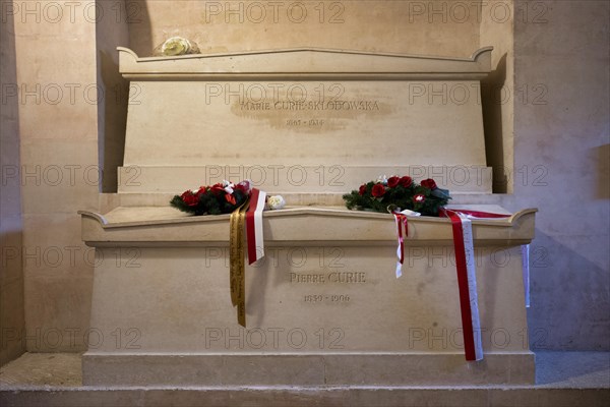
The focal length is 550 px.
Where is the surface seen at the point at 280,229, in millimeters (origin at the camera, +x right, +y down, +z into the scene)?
(-163, 170, 3605)

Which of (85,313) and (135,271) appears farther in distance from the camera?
(85,313)

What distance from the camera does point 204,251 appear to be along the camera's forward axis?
3691mm

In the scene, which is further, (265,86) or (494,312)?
(265,86)

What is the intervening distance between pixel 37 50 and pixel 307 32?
2491 mm

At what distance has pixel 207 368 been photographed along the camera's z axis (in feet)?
12.0

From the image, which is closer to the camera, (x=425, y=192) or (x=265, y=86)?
(x=425, y=192)

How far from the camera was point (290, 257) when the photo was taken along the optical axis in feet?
12.1

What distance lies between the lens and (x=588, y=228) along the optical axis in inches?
181

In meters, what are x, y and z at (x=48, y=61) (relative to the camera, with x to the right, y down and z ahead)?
(-2.13, -1.18, 4.57)

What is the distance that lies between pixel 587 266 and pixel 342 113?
2.44 m

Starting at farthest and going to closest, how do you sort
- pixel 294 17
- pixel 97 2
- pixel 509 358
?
pixel 294 17
pixel 97 2
pixel 509 358

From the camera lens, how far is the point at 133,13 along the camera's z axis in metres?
5.55

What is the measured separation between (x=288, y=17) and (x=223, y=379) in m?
3.58

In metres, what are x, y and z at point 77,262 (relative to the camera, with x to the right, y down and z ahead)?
(-1.92, 0.49, 4.65)

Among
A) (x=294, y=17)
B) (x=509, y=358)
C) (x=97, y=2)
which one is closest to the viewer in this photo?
(x=509, y=358)

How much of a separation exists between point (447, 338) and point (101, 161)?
3114mm

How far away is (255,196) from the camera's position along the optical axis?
4016 millimetres

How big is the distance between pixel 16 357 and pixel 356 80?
3.63 m

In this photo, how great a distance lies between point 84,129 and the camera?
4578 millimetres

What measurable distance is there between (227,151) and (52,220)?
1564mm

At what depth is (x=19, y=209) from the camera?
14.9 feet

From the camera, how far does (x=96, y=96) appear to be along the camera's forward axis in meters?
4.57
